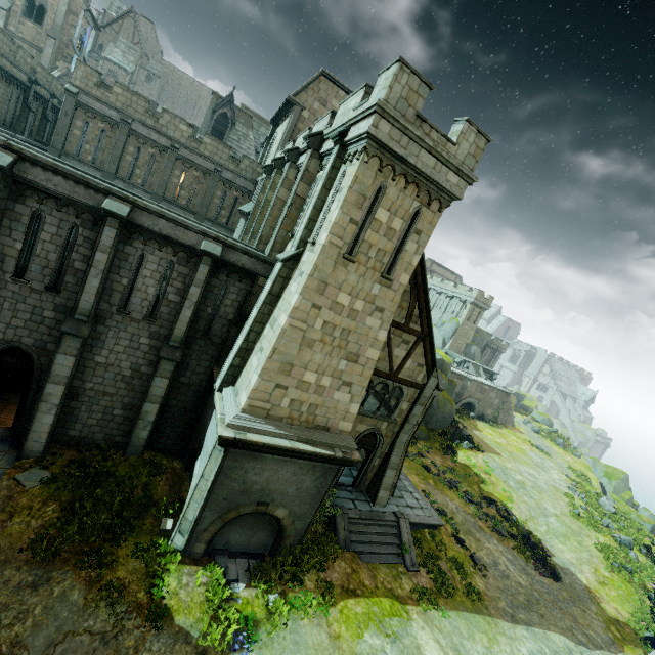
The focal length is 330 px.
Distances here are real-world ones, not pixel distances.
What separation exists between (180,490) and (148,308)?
24.4 ft

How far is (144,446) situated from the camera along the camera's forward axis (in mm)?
13539

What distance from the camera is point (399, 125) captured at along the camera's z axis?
948 cm

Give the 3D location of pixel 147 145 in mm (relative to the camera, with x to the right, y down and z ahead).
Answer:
(-13077, -13226, 23844)

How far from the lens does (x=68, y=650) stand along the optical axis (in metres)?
7.96

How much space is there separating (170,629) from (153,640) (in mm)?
435

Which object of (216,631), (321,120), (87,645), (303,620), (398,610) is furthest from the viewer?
(321,120)

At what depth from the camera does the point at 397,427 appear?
16.9 meters

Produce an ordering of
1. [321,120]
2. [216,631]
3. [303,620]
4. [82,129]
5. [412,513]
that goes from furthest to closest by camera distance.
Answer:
[82,129] > [412,513] > [321,120] > [303,620] > [216,631]

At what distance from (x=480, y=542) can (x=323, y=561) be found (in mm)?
12179

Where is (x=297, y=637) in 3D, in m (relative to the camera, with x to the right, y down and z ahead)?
(-0.94, 9.67, 10.23)

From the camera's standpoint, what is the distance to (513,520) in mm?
24203

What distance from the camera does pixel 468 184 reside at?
36.0 feet

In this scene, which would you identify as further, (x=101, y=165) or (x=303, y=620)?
(x=101, y=165)

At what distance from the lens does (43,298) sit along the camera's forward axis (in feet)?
38.5

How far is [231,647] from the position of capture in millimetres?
9438

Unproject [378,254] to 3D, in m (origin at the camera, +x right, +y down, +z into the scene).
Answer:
(1.69, -2.44, 10.93)

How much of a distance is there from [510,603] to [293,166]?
79.9ft

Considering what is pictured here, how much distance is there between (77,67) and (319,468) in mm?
28582

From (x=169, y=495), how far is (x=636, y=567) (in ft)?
108

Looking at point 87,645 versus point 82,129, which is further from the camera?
point 82,129

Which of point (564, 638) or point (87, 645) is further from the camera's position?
point (564, 638)

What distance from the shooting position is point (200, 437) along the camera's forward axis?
13453mm
